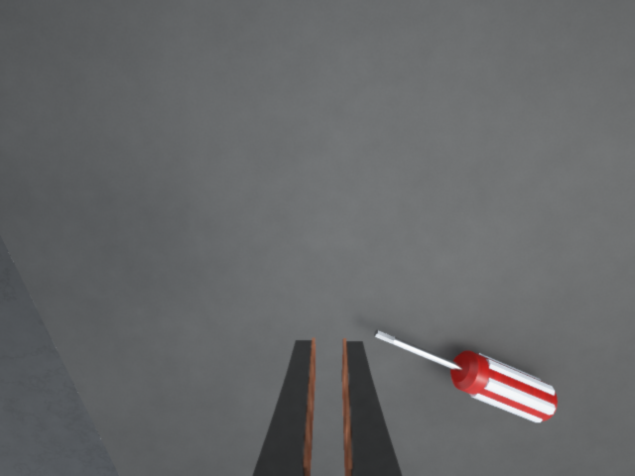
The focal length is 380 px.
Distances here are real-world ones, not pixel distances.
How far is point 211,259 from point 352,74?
107 mm

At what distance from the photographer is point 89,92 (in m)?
0.153

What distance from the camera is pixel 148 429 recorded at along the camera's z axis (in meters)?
0.240

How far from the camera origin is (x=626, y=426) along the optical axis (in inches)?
9.33

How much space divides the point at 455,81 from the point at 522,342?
14.6cm

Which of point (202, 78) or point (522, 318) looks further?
point (522, 318)

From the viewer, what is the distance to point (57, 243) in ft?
0.600

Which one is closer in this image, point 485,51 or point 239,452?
point 485,51

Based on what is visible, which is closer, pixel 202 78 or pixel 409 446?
pixel 202 78

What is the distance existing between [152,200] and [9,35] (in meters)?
0.080

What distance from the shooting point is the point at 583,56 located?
14.7 centimetres

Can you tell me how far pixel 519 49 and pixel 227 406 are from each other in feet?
0.777

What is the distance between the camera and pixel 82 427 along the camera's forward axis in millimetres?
1211

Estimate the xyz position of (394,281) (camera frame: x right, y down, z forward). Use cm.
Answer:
(3.9, 2.2, 19.1)

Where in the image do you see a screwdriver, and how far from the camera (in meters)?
(492, 382), 0.192 meters

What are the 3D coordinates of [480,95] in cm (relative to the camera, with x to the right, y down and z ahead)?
(6.7, -5.8, 15.3)

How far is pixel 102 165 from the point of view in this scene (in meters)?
0.166

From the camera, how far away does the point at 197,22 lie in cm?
14.2
